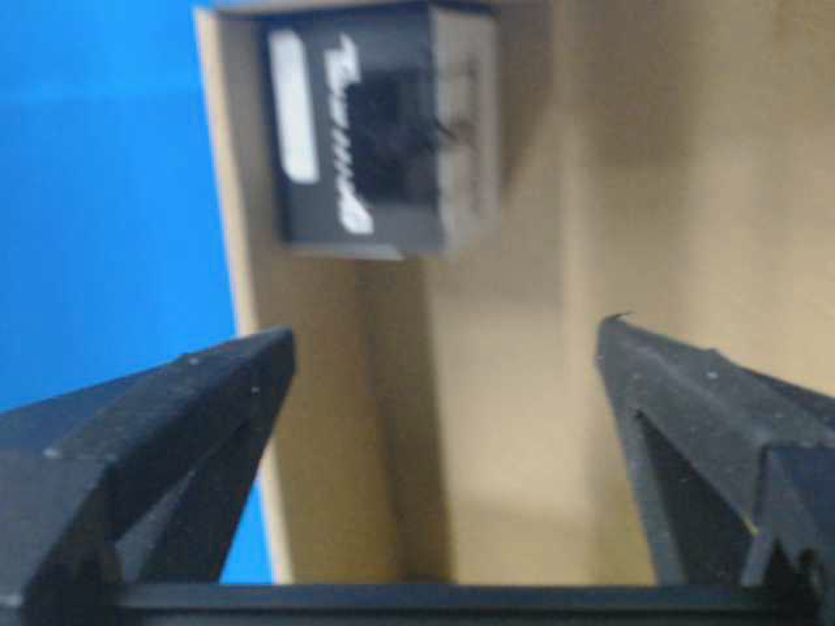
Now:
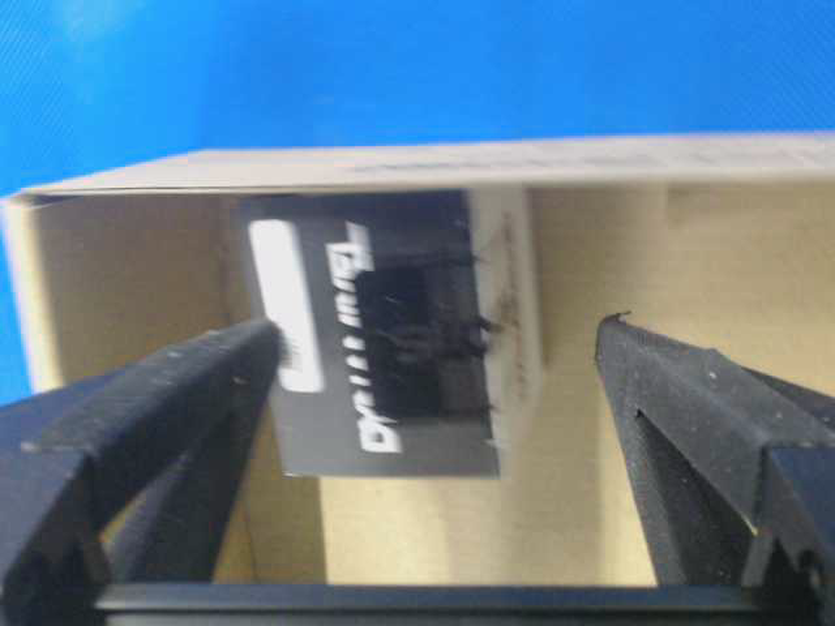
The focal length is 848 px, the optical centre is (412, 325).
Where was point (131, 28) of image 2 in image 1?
out of view
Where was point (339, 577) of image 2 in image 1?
[454, 393]
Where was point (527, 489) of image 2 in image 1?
[611, 296]
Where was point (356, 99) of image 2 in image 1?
out of view
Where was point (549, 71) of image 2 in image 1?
out of view
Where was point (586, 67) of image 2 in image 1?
out of view
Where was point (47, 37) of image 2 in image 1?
out of view
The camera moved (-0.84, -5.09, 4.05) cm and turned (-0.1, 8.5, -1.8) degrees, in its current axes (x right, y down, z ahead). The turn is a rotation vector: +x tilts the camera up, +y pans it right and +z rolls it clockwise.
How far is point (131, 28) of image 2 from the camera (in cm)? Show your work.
In image 1: out of view, so can't triangulate
Depth by eye ≈ 21.2 cm
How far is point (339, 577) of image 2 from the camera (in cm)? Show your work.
In image 1: (454, 393)
Lens distortion: small
Corrected for the turn = (454, 393) rotated by (0.1, -8.5, 1.8) degrees = (326, 391)
Parallax in y = 391 - 577 = -186 px
Pixels from centre = 391 - 325 = 66 px
Depth = (focal length · move down - pixels from centre · move ahead) / parallax = (848 · (-5.09) - 66 · 4.05) / (-186) = (-4316.32 - 267.3) / (-186) = -4583.62 / (-186) = 24.6 cm
